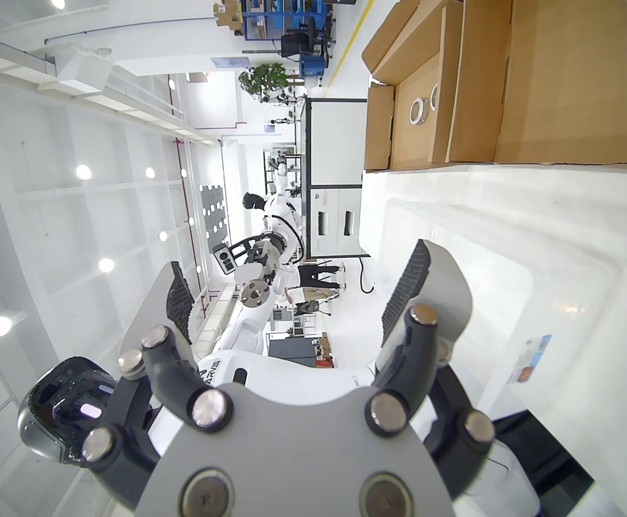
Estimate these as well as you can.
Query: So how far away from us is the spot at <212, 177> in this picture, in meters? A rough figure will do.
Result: Looks like 6.39 meters.
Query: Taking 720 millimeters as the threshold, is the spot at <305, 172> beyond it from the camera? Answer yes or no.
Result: yes
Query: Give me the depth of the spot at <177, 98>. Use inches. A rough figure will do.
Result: I'd say 215 inches.
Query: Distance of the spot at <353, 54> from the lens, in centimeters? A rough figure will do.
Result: I'd say 269 centimeters.
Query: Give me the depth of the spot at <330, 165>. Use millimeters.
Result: Roughly 1019 millimeters.
